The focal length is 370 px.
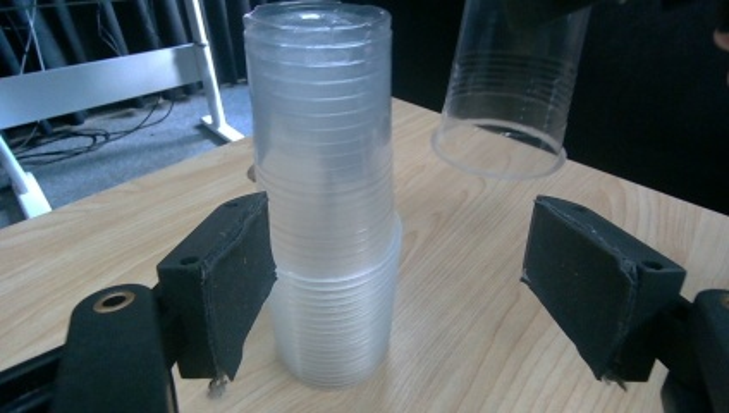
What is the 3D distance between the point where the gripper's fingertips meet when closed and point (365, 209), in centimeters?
3.6

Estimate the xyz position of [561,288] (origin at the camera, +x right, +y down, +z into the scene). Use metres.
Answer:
(0.046, 0.019, 0.087)

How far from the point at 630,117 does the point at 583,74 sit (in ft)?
0.56

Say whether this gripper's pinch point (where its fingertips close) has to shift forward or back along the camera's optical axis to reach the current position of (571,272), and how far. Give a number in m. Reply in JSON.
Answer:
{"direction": "back", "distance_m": 0.030}

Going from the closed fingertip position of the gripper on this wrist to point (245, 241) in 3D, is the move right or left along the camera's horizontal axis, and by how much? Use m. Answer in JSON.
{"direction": "left", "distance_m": 0.035}

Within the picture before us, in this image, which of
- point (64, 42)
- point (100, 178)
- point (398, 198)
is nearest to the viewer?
point (398, 198)

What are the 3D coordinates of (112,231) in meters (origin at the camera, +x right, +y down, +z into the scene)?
(-0.212, 0.020, 0.312)

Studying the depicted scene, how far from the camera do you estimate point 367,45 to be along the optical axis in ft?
0.40

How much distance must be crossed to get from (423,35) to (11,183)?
159.9cm

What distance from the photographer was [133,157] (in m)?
1.57

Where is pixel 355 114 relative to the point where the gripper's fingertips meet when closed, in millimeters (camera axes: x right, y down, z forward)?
(-13, -39, 15)

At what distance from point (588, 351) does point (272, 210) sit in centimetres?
11.4

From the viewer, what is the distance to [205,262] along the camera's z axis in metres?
0.07

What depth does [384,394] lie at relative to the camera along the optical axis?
8.23 inches

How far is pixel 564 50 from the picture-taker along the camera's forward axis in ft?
0.48

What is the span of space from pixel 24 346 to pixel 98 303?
0.797 feet

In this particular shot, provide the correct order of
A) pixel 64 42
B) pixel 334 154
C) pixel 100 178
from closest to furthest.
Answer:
pixel 334 154 → pixel 100 178 → pixel 64 42

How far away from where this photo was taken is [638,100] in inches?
38.07

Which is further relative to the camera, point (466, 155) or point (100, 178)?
point (100, 178)

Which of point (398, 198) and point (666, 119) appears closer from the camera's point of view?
point (398, 198)

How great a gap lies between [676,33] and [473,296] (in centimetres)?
99.4

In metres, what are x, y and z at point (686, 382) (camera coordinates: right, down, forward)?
(0.055, 0.030, 0.063)

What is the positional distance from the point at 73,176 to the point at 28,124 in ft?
1.37

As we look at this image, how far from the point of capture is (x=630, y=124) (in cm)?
100.1

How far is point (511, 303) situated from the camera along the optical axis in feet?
0.86

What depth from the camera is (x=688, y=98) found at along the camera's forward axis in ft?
2.91
